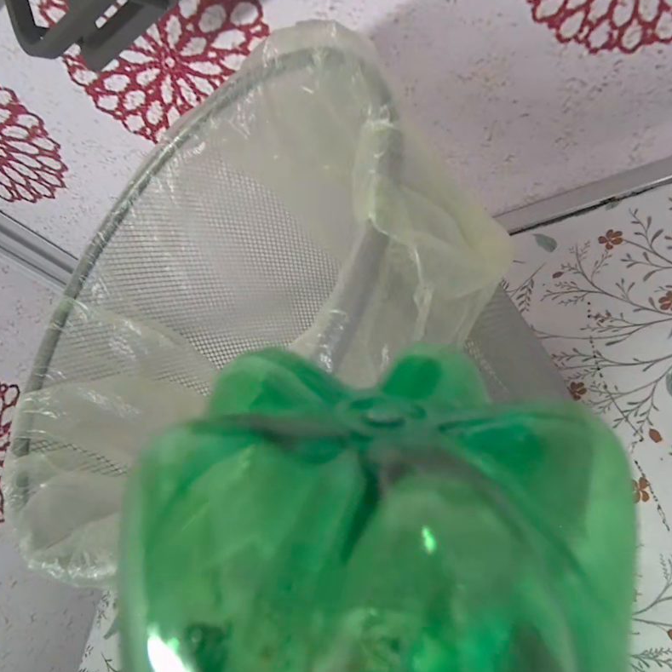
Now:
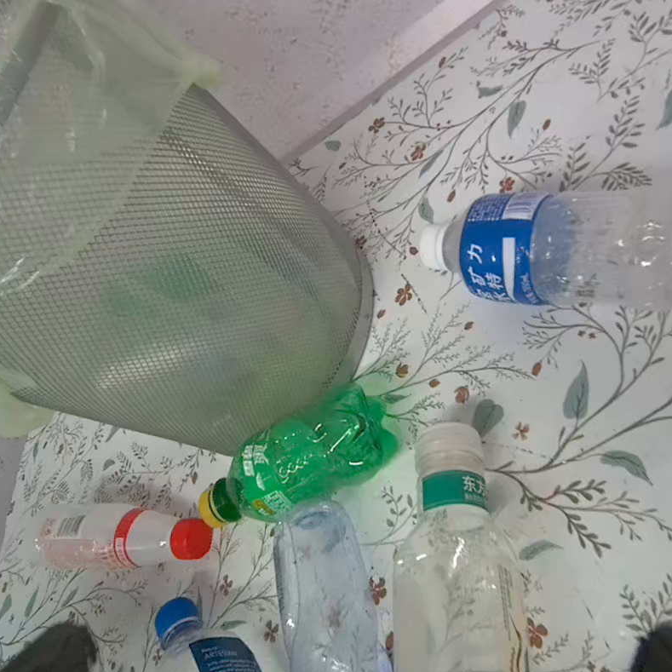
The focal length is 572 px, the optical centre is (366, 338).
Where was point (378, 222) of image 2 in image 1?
[605, 374]
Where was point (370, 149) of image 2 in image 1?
[600, 268]
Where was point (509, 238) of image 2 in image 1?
out of view
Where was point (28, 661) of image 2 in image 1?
on the gripper
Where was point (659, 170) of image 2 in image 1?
out of view
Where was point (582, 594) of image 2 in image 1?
out of view
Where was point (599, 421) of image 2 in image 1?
out of view
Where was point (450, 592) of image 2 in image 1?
out of view
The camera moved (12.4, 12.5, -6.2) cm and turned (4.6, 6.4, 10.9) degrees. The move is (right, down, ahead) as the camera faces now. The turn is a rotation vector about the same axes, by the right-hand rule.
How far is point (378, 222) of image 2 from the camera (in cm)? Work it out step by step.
Same point in image 1: (605, 374)
Lens distortion: small, but non-square pixels can throw off triangulation
Depth by eye ≈ 50.5 cm
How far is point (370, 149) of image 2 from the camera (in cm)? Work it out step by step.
Same point in image 1: (600, 268)
Lens distortion: small, but non-square pixels can throw off triangulation
Depth by eye ≈ 55.4 cm
